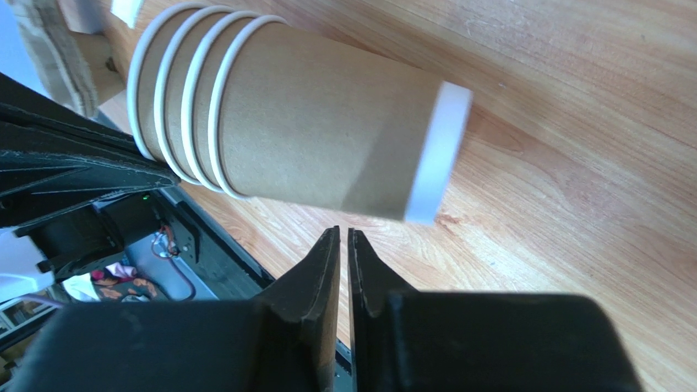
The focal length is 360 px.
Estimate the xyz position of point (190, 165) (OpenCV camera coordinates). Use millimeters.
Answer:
(-68, -13, 152)

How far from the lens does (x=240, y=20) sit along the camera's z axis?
0.482 ft

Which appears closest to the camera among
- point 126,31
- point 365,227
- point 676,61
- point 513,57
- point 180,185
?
point 676,61

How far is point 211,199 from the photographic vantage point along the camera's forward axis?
0.403m

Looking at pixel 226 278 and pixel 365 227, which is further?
pixel 226 278

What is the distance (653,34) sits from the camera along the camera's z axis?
122 mm

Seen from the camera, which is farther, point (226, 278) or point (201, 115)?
point (226, 278)

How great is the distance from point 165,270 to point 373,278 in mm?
659

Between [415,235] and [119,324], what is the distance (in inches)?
8.24

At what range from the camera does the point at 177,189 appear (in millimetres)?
457

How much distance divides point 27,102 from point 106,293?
79.2 cm

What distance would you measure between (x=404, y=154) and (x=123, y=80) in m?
0.422

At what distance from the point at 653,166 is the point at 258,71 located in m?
0.157

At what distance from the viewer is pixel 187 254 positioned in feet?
1.656

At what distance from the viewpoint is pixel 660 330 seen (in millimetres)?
162

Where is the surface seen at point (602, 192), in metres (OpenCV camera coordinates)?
(0.109, -0.002, 0.153)

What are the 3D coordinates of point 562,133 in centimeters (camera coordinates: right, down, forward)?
(9.2, -2.7, 15.2)

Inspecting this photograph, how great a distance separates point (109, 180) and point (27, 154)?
0.116ft

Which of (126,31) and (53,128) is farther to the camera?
(126,31)

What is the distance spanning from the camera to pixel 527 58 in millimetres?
148

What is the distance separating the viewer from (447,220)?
210 millimetres

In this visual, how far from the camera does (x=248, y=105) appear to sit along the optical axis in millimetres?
134

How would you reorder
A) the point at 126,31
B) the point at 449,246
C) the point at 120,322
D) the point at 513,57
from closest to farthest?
the point at 120,322 < the point at 513,57 < the point at 449,246 < the point at 126,31
